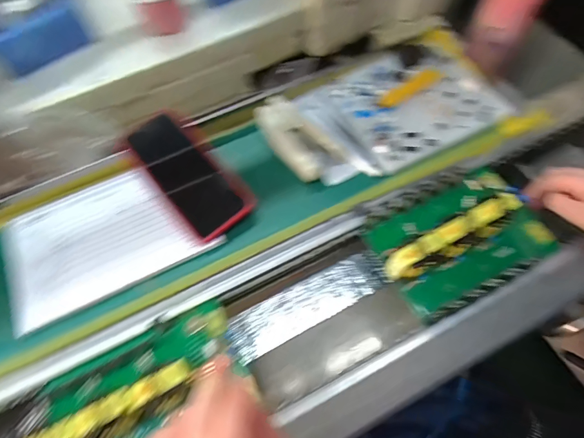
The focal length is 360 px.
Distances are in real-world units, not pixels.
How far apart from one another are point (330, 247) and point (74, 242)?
276 millimetres

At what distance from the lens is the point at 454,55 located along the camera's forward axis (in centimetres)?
49.3

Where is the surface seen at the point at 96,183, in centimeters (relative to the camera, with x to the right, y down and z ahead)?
(-22.1, -4.0, 40.7)

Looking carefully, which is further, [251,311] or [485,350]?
[251,311]

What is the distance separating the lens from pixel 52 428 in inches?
11.12

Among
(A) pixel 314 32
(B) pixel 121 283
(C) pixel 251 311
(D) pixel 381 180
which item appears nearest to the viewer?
(B) pixel 121 283

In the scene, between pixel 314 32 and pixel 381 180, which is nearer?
pixel 381 180

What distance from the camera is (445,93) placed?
46.2 cm

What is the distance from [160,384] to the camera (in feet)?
0.966

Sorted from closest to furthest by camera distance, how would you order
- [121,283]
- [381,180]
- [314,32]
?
[121,283] < [381,180] < [314,32]

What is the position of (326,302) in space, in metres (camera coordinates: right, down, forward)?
(0.046, 0.111, 0.478)

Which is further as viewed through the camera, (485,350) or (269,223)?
(269,223)

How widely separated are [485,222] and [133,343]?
36.7cm

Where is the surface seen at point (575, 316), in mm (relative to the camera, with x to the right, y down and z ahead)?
(319, 110, 406)

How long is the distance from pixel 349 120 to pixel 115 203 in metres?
0.295

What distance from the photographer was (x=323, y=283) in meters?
0.481

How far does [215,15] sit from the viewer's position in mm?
508

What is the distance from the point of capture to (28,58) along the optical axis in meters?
0.453

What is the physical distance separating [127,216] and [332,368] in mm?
299

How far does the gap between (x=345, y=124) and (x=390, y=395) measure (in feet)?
1.022

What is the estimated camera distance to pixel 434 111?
450 millimetres

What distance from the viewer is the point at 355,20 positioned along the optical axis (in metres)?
0.546

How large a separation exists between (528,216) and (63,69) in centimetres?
59.3
